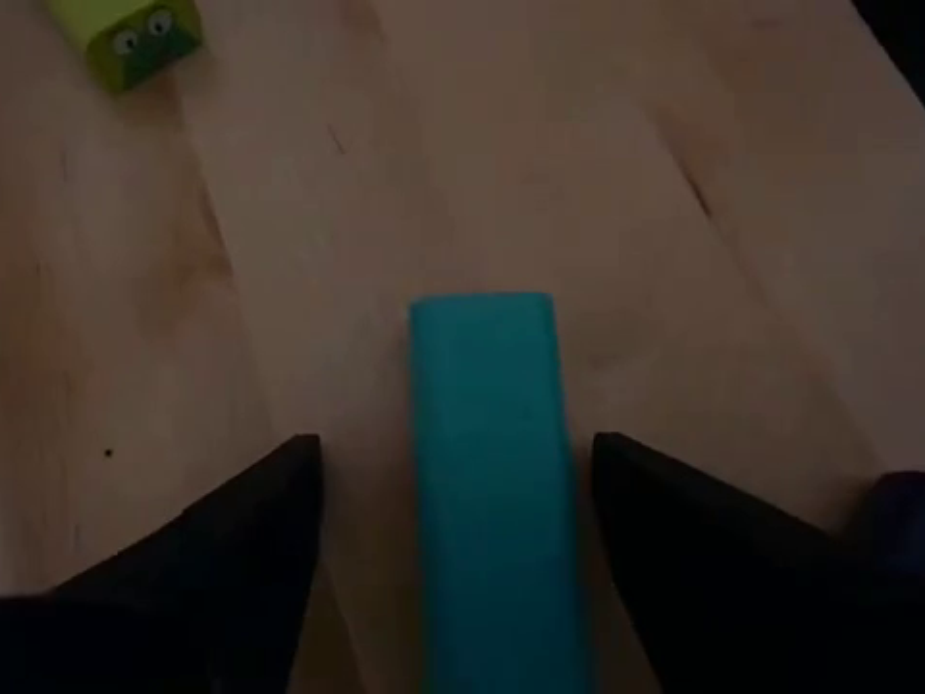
What's the range from the camera to the teal bar (centimeters)? Format: JSON
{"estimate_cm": 8.7}
How far must I translate sideways so my jaws align with the teal bar (centimeters)? Format: JSON Use signs: + is right.
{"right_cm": 0.3}
